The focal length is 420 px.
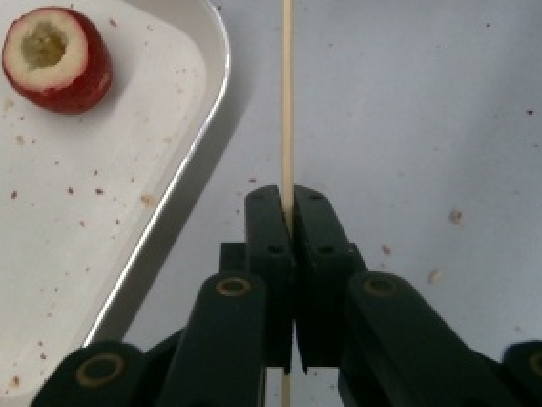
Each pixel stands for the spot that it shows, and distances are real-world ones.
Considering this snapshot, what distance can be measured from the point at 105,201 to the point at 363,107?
0.089 m

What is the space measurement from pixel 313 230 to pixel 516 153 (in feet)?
0.303

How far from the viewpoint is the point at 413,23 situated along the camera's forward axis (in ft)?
0.465

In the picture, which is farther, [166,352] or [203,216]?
[203,216]

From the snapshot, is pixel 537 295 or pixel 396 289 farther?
pixel 537 295

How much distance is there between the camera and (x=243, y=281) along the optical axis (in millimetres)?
71

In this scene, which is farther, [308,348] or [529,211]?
[529,211]

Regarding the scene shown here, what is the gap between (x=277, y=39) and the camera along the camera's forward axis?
0.140 m

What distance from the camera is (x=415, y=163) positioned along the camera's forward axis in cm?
13.7

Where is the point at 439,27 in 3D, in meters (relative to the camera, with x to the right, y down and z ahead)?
(0.056, -0.059, 0.142)

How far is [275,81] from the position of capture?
13.8 centimetres

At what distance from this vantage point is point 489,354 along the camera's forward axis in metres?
0.132

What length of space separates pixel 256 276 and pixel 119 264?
72mm

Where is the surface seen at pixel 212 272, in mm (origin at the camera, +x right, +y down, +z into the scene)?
(-19, 22, 132)

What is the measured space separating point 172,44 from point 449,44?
92 mm

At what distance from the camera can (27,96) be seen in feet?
0.378

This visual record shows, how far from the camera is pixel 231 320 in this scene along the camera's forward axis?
0.062 m

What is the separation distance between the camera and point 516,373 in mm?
57

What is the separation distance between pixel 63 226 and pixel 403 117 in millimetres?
116

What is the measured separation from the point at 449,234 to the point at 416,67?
2.19 inches

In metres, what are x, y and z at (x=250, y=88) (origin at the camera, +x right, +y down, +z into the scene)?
(-0.007, -0.038, 0.138)
